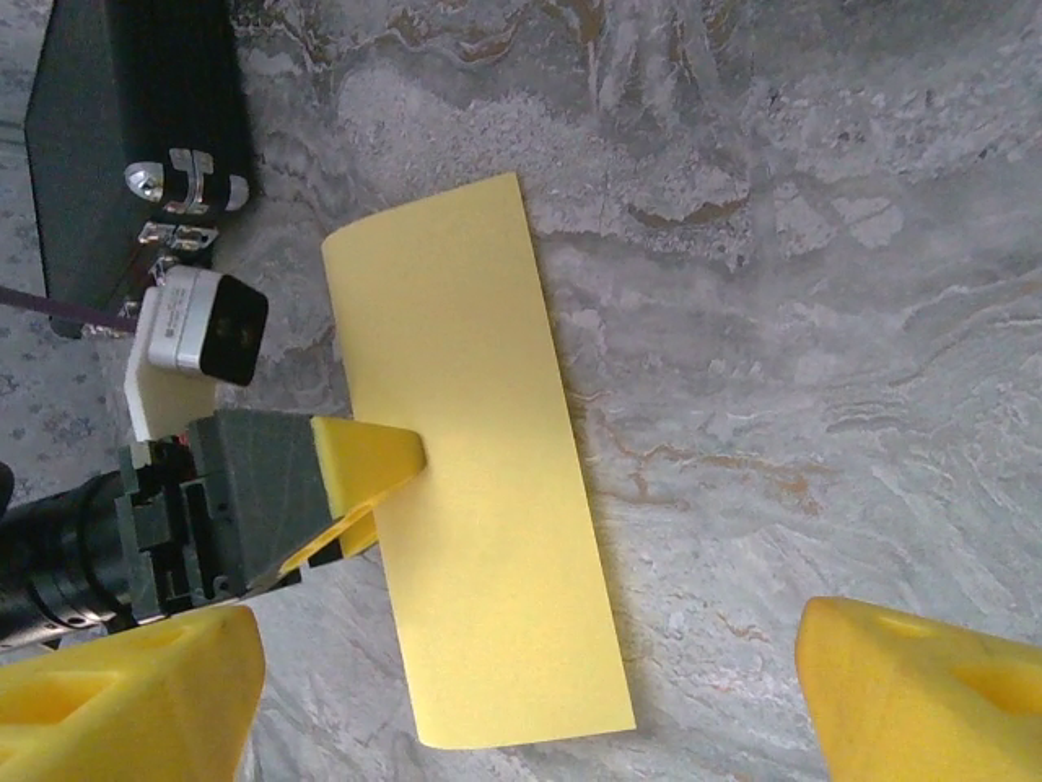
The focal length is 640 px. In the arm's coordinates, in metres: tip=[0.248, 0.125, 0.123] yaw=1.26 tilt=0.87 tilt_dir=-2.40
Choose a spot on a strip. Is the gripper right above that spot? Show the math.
Strip: at (472, 473)
Going straight down, the gripper lands at: (822, 502)
Gap right in the image ≈ -0.123 m
Gap up in the image ≈ -0.003 m
Image right, in the arm's axes = (cos(yaw), sin(yaw)) = (cos(1.26), sin(1.26)) = (0.306, 0.952)
Image up, in the arm's axes = (-sin(yaw), cos(yaw)) = (-0.952, 0.306)
Move = gap right × image right + gap up × image up = -0.123 × (0.306, 0.952) + (-0.003) × (-0.952, 0.306) = (-0.035, -0.118) m
Goal = tip + move = (0.248, 0.125) + (-0.035, -0.118) = (0.213, 0.007) m
Length of the move = √((-0.035)² + (-0.118)²) = 0.123 m
Lined up (within 0.02 m)? 0.123 ≥ 0.02, so no
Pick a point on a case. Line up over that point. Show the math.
Case: at (131, 114)
Going straight down, the gripper lands at: (822, 502)
Gap right in the image ≈ -0.330 m
Gap up in the image ≈ 0.177 m
Image right, in the arm's axes = (cos(yaw), sin(yaw)) = (cos(1.26), sin(1.26)) = (0.306, 0.952)
Image up, in the arm's axes = (-sin(yaw), cos(yaw)) = (-0.952, 0.306)
Move = gap right × image right + gap up × image up = -0.330 × (0.306, 0.952) + 0.177 × (-0.952, 0.306) = (-0.269, -0.260) m
Goal = tip + move = (0.248, 0.125) + (-0.269, -0.260) = (-0.021, -0.135) m
Length of the move = √((-0.269)² + (-0.260)²) = 0.374 m
Already lined up (within 0.02 m)? 0.374 ≥ 0.02, so no
